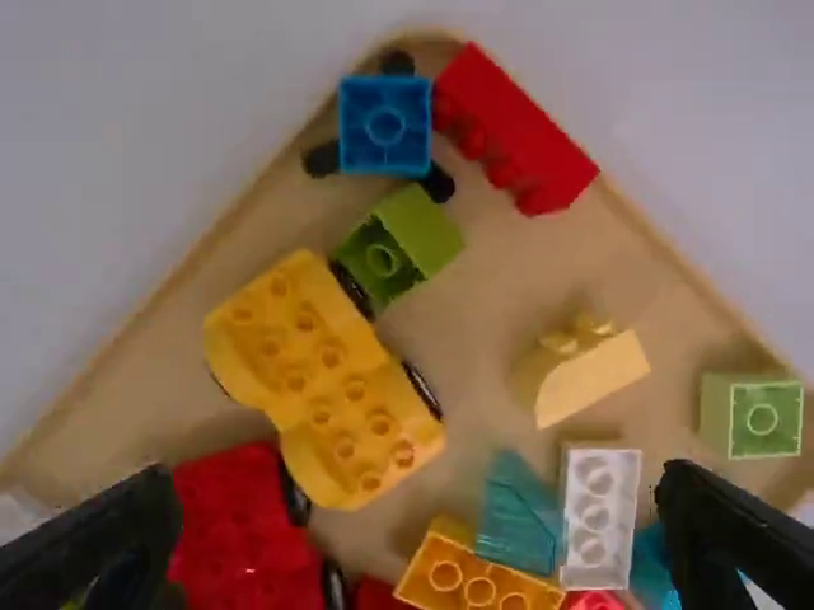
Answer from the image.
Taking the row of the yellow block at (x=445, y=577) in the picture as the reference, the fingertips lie above it.
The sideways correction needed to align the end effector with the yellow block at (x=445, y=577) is 11mm right.
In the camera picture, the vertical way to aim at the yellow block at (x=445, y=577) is down.
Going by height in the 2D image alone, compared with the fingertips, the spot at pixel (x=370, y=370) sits higher.
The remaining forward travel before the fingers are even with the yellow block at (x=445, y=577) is 63mm.
